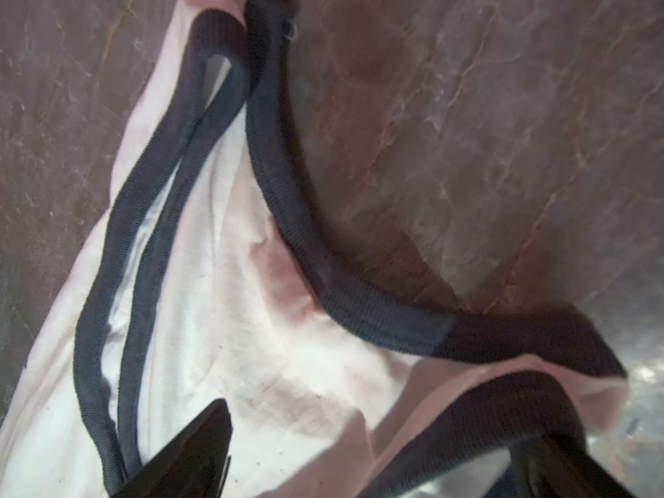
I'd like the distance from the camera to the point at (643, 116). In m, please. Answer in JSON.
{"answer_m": 0.08}
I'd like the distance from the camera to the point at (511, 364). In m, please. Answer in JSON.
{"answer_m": 0.10}
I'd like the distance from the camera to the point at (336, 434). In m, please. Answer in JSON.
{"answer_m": 0.14}
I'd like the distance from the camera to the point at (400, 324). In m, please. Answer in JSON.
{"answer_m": 0.12}
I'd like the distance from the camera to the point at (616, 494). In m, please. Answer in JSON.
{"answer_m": 0.06}
